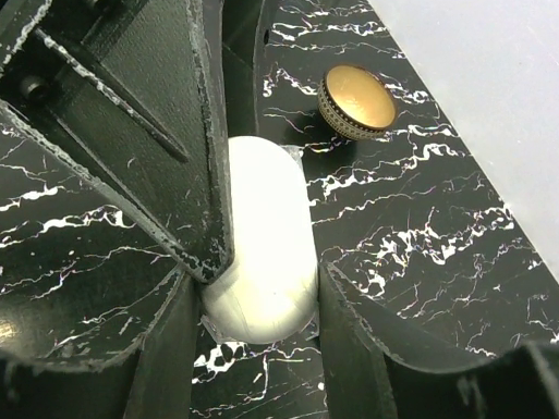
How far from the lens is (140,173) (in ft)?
0.395

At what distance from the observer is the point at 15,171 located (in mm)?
377

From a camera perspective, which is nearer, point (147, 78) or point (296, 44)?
point (147, 78)

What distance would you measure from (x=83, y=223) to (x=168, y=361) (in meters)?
0.324

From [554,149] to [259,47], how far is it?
605mm

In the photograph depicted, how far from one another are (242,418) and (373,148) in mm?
400

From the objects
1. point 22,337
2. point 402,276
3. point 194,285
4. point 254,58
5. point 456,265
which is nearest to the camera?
point 194,285

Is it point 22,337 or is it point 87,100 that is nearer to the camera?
point 87,100

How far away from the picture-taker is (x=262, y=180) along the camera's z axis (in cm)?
13.4

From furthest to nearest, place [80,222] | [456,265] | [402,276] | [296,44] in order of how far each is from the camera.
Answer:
[296,44] → [456,265] → [402,276] → [80,222]

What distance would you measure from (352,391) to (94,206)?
0.355m

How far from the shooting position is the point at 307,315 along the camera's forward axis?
134 millimetres

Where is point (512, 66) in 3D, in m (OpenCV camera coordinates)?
(0.342, -0.209, 0.636)

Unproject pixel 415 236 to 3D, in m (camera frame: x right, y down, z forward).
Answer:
(0.176, 0.035, 0.558)

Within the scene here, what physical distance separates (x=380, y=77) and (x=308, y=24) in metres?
0.146

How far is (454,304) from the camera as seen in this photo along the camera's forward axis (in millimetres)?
529

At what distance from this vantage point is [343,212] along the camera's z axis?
20.63 inches

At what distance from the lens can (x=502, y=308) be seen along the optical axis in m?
0.562

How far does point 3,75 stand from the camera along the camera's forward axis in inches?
4.26

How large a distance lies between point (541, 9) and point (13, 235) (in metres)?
0.694

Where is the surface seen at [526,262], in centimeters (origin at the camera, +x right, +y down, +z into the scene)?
(36.1, 7.8, 63.2)

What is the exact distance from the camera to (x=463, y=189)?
2.144 feet

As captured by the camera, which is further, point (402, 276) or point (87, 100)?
point (402, 276)
